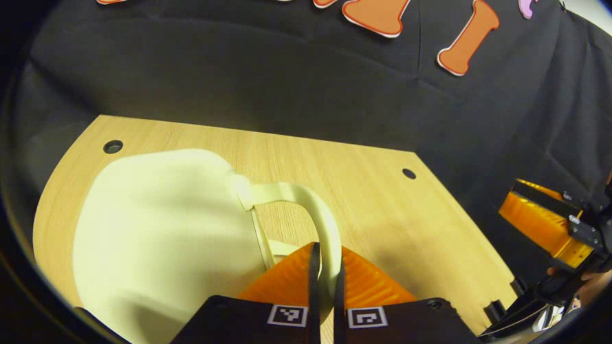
The extra depth of pixel (x=490, y=250) over pixel (x=355, y=285) is 43.1 cm.
As the crow flies, pixel (x=327, y=138) to pixel (x=387, y=5) is 50.3 cm.
Of the pair pixel (x=227, y=1) and pixel (x=327, y=138), the one farther out is pixel (x=327, y=138).
In the real scene, pixel (x=355, y=285) and pixel (x=227, y=1) are separated by 54.1 cm, point to point.
